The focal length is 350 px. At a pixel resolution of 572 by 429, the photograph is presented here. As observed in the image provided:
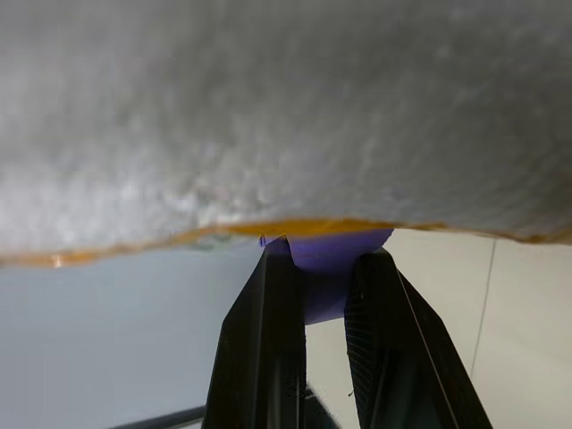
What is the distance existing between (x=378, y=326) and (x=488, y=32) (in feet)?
0.160

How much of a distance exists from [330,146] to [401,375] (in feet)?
0.138

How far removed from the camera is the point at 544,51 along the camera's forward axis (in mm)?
44

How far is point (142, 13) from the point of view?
45 mm

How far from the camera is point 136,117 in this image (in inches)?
2.06

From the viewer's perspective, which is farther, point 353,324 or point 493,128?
point 353,324

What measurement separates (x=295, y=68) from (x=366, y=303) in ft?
0.146

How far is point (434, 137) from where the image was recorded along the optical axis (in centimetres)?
5.4

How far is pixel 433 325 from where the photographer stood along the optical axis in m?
0.066

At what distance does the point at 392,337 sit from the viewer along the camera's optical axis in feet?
0.203

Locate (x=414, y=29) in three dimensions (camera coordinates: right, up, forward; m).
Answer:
(0.017, 0.025, 0.046)

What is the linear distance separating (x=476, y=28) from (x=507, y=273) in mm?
307

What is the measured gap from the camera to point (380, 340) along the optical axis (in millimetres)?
62

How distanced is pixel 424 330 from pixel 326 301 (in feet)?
0.076

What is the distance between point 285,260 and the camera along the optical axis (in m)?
0.073

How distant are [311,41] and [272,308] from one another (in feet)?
0.149

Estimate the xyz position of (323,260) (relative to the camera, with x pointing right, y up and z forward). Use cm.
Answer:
(0.8, -1.0, 7.5)

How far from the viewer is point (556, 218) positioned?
6.3 centimetres

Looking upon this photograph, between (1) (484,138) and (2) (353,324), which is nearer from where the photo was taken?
(1) (484,138)

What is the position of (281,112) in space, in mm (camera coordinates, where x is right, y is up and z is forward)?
(-1, 16, 53)

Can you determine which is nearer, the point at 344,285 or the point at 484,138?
the point at 484,138
